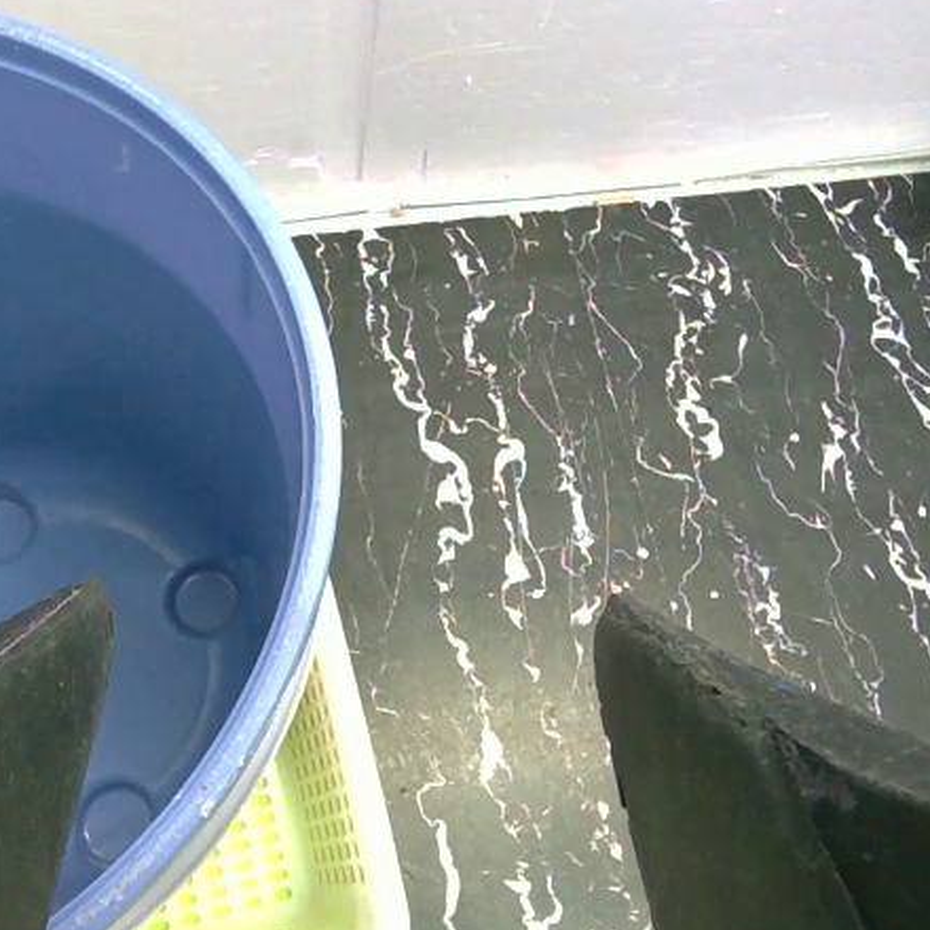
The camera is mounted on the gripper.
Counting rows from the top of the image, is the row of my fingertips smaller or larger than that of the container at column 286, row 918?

Smaller.

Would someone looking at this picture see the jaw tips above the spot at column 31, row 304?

No.

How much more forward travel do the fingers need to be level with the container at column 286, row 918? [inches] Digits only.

1.4

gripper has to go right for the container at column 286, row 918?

No.

